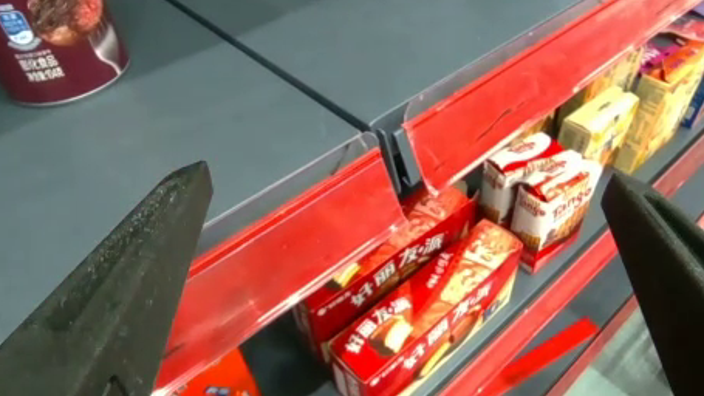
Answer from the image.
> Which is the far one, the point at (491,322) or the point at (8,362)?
The point at (491,322).
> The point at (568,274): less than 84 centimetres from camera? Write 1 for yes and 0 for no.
1
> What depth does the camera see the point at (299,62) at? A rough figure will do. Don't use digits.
Twenty-six centimetres.
